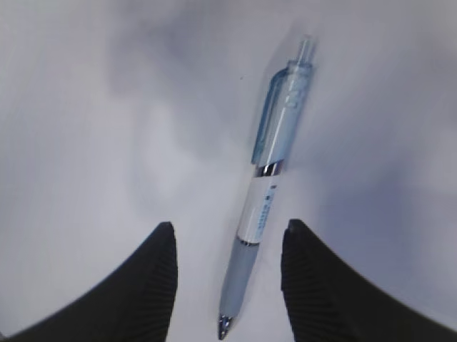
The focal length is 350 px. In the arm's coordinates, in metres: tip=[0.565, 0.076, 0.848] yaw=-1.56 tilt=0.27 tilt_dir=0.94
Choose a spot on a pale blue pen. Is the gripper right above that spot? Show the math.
Pale blue pen: pixel (265, 192)
Spot straight below the gripper: (245, 184)
Offset right in the picture ≈ 0.010 m
Offset up in the picture ≈ -0.001 m
Picture right, in the arm's axes = (cos(yaw), sin(yaw)) = (cos(-1.56), sin(-1.56)) = (0.011, -1.000)
Picture up, in the arm's axes = (-sin(yaw), cos(yaw)) = (1.000, 0.011)
Move = offset right × picture right + offset up × picture up = 0.010 × (0.011, -1.000) + (-0.001) × (1.000, 0.011) = (-0.001, -0.010) m
Target = tip + move = (0.565, 0.076) + (-0.001, -0.010) = (0.564, 0.066) m
Distance to move = √((-0.001)² + (-0.010)²) = 0.010 m
Lined up (within 0.02 m)? 0.010 < 0.02, so yes
